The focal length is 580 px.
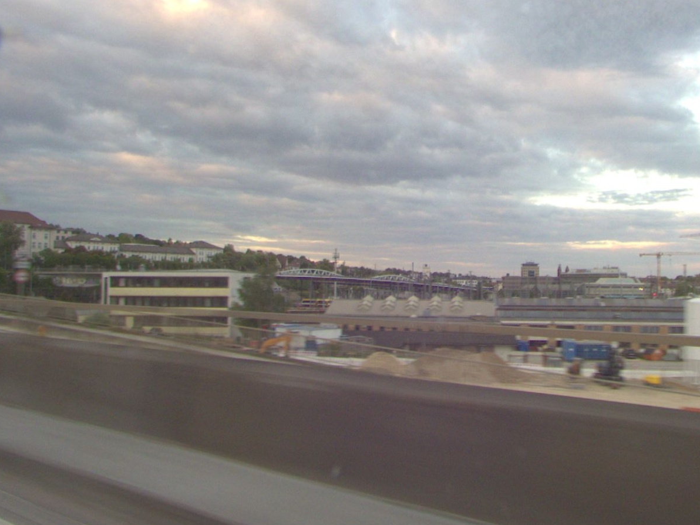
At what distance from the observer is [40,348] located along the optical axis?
19.7 feet

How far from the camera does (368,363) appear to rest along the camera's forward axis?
22.4 meters

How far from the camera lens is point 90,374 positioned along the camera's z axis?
535 centimetres

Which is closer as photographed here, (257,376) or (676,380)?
(257,376)

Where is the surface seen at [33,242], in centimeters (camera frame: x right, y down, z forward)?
(-1607, -98, 3207)

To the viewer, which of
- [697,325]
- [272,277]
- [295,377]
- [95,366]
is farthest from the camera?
[272,277]

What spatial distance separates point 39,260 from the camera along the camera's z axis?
106 ft

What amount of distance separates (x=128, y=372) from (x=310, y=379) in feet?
50.7

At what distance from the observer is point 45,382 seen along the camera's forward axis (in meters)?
5.80

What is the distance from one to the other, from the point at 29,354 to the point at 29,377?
9.8 inches

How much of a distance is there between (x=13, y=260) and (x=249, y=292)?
165 feet

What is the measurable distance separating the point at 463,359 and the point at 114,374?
195ft

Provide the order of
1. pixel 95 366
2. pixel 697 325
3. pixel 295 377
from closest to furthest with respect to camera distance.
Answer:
pixel 95 366, pixel 295 377, pixel 697 325

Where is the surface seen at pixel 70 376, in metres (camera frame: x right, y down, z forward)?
(-2.48, 0.98, 5.55)

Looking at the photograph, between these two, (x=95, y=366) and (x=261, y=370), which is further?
(x=261, y=370)

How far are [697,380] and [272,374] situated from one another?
55745 mm

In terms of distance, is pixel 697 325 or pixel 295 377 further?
pixel 697 325

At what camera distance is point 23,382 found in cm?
604

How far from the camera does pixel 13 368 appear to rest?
624 cm

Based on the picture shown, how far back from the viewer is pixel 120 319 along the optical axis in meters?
31.6

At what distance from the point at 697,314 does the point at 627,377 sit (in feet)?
48.3

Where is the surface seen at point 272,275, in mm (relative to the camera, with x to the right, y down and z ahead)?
(-10368, 1727, 81925)

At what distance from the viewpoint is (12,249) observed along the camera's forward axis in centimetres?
3145
